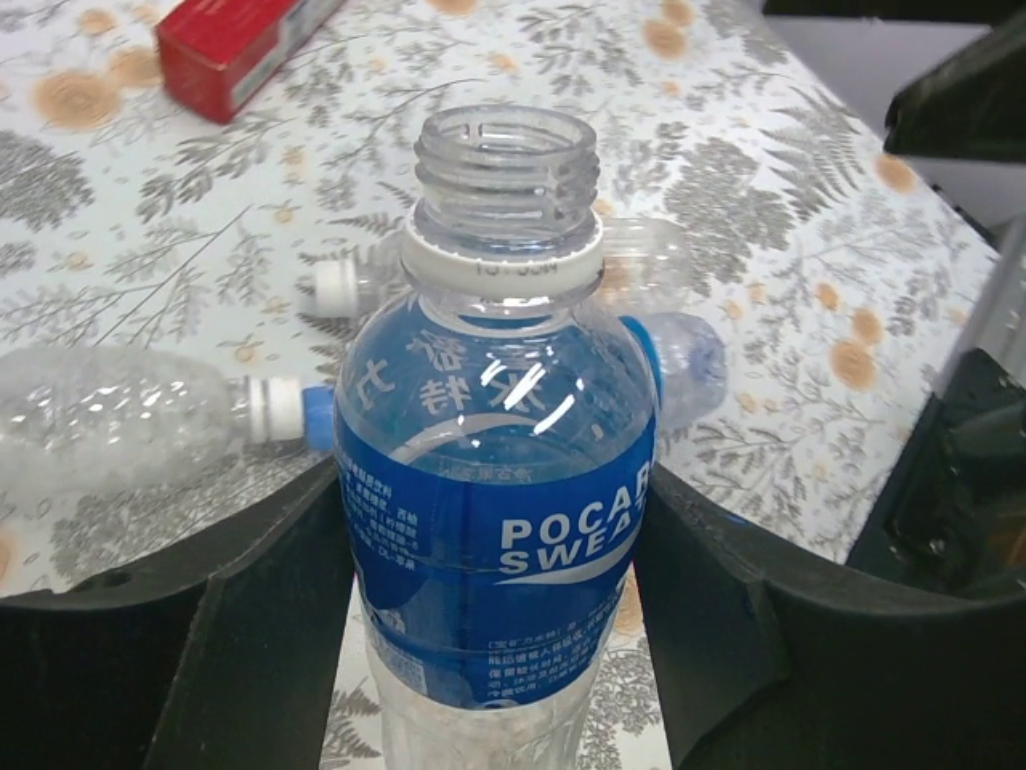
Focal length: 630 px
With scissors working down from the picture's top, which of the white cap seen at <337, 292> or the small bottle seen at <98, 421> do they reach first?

the white cap

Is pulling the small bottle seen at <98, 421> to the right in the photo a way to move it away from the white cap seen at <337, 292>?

no

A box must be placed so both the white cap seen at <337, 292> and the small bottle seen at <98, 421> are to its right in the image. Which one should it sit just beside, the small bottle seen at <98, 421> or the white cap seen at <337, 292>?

the small bottle

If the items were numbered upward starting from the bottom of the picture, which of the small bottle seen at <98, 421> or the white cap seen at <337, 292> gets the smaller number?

the small bottle

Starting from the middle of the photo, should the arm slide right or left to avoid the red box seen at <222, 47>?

right

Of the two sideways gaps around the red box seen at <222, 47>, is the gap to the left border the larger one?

no

